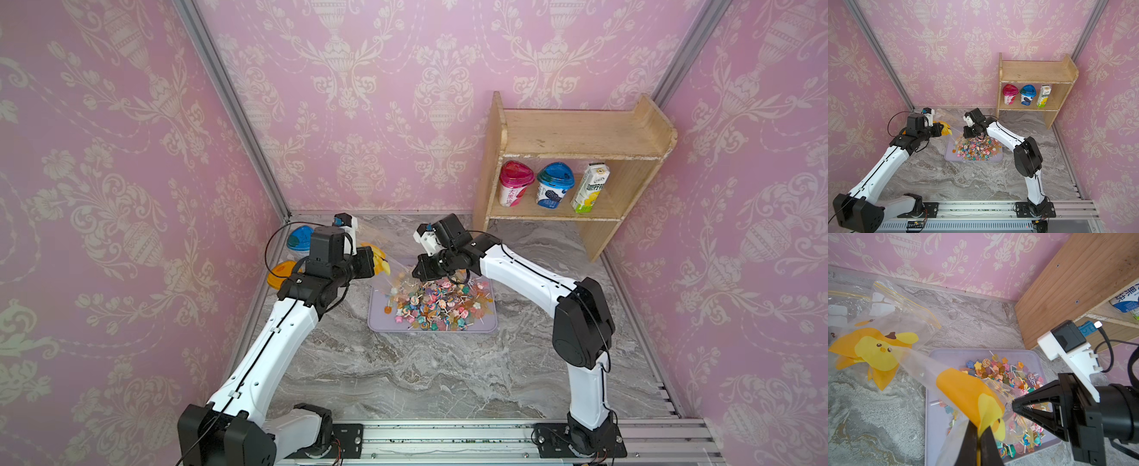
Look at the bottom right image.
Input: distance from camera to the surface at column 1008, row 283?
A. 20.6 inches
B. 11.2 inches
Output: A.
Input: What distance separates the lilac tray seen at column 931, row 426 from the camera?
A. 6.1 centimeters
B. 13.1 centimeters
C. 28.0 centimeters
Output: C.
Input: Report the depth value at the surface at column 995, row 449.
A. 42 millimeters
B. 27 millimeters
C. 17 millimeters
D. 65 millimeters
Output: D.
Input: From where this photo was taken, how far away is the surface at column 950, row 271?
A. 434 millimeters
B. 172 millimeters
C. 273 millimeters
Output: A.
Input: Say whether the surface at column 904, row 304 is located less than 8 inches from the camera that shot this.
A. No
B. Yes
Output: A.
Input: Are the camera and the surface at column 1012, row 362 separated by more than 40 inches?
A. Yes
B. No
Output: B.
